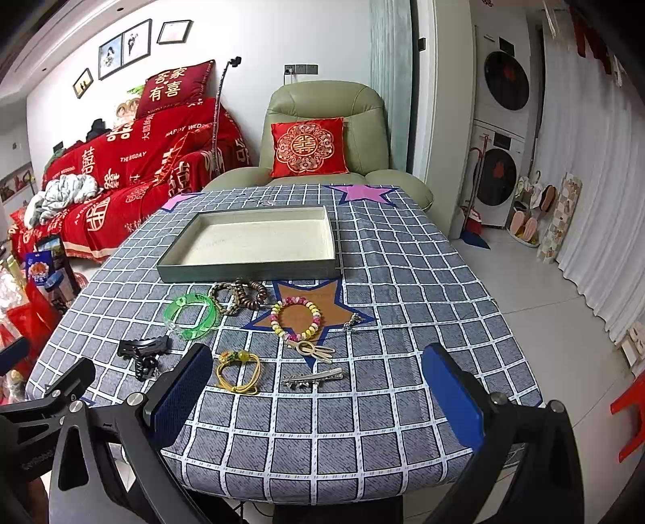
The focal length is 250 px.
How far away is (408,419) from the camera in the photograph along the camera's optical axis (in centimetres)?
20.0

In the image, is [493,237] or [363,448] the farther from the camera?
[493,237]

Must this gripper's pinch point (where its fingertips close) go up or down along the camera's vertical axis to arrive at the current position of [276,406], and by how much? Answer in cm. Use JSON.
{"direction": "down", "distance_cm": 9.1}

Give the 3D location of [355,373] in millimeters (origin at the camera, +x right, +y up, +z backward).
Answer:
(42, -103, -245)

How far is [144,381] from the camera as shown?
0.221 meters

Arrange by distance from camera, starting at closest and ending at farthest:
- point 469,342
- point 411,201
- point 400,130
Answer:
point 469,342
point 411,201
point 400,130

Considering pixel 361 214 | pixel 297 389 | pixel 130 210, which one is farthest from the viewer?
pixel 130 210

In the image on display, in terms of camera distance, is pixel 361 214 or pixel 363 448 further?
pixel 361 214

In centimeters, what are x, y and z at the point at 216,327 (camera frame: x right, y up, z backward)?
(-12.7, -6.6, -29.6)

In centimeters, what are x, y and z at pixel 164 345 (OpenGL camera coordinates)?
(-19.0, -8.7, -26.1)

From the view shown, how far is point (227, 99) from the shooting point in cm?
151.6

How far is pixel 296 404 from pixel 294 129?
1.357 m

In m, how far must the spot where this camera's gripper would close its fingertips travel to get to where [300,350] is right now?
0.144

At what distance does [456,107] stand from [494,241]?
1.155 metres

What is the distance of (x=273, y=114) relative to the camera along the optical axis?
1.308 m

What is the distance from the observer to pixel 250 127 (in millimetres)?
1673

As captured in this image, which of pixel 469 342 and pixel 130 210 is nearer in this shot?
pixel 469 342

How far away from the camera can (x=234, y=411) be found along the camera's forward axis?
20.9cm

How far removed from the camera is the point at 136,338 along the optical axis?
0.270 meters

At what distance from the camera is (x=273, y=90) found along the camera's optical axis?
4.975 ft

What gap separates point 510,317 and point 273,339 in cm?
132.0

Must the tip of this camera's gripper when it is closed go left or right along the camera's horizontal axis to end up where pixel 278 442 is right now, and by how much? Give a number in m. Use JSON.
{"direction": "left", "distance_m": 0.035}

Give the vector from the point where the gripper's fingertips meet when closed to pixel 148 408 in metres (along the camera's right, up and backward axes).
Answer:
(-0.054, -0.006, 0.072)

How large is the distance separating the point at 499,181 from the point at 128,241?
226.6cm

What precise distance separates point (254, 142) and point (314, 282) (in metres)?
1.810

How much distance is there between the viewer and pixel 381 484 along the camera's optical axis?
14.8cm

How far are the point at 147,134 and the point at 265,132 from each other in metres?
1.022
